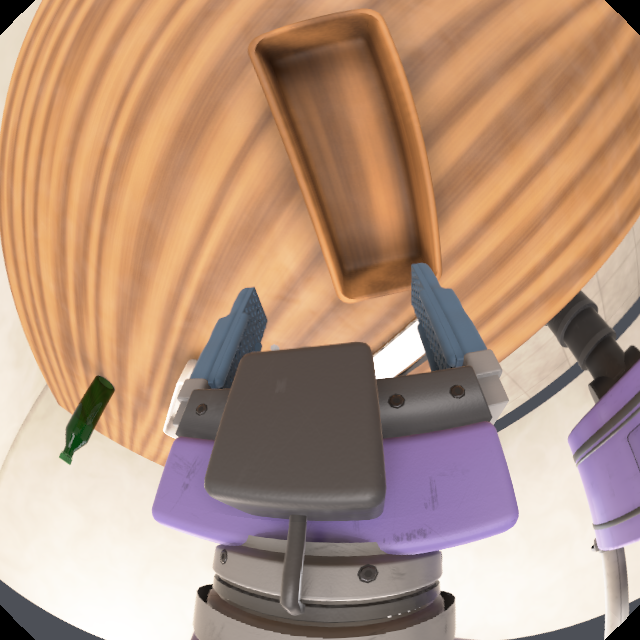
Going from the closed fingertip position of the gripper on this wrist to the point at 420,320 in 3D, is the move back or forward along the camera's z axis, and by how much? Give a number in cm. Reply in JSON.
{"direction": "back", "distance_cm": 2.3}

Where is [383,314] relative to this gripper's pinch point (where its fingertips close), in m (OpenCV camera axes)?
(0.063, 0.010, 0.131)

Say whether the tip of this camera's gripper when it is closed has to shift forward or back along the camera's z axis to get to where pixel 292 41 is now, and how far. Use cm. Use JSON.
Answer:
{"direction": "back", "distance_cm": 5.6}

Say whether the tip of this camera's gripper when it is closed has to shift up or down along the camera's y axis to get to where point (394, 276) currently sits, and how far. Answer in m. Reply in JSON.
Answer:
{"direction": "up", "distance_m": 0.022}

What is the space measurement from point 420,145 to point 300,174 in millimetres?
82

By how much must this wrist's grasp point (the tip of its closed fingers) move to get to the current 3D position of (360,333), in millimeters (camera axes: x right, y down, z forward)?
(40, 32, 150)

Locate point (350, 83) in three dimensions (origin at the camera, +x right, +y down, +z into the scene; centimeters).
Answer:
(2.4, -18.5, 14.1)

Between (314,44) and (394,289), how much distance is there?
0.698ft

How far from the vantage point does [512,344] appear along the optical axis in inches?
12.13

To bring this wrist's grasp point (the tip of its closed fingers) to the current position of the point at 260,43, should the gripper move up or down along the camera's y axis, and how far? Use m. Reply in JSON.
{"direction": "up", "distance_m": 0.159}

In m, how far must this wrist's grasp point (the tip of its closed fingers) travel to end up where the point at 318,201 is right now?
0.084

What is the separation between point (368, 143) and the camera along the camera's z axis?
17.3cm

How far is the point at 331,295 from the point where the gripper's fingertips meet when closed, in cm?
11.9

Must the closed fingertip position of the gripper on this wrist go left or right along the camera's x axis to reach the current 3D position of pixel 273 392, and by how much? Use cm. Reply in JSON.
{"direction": "left", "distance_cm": 1.8}

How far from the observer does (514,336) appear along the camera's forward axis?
29.8 centimetres

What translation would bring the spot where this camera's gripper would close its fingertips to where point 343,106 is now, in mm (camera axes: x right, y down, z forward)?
(10, -153, -3)

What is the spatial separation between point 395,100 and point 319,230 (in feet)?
0.380

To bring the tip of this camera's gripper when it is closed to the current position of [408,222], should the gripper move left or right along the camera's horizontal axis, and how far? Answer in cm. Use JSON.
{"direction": "right", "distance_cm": 7.2}

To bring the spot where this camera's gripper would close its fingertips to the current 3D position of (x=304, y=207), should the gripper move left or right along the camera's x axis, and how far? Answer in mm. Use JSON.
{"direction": "left", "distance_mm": 23}

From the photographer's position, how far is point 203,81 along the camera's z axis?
5.45 inches
